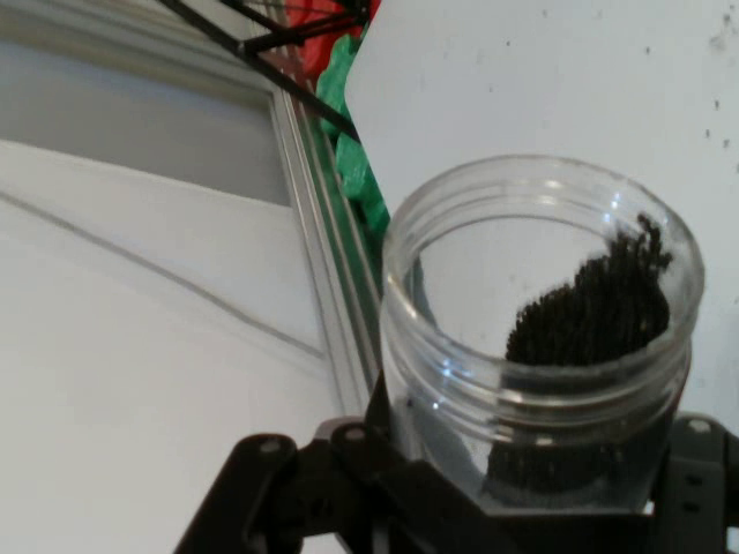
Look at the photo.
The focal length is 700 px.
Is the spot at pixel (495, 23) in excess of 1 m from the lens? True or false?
False.

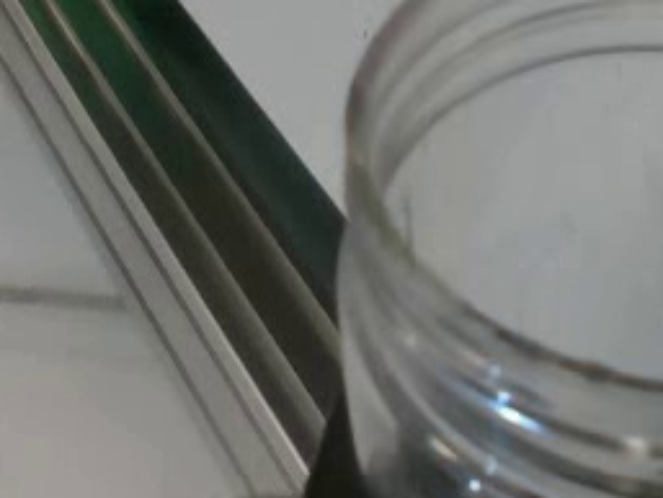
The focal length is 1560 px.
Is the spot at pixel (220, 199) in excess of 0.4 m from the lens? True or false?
True.

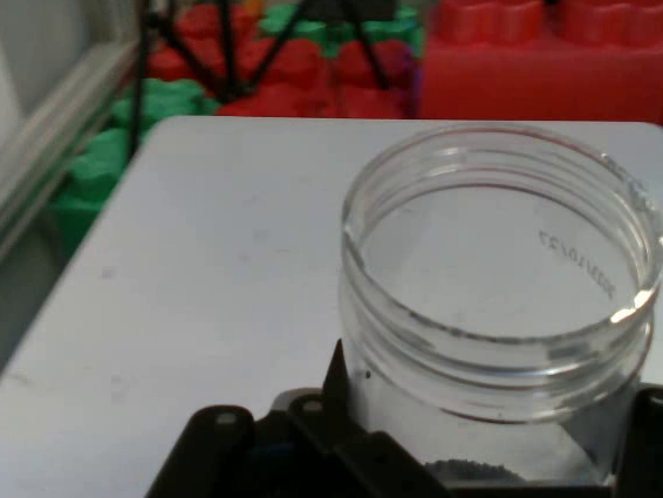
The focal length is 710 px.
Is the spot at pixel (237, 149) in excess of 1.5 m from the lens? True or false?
False.

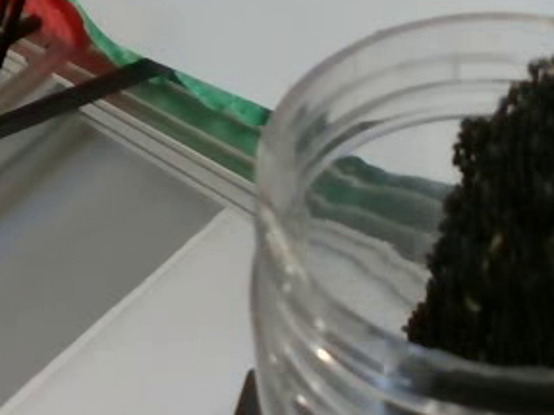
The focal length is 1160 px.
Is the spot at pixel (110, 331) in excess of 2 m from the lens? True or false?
False.

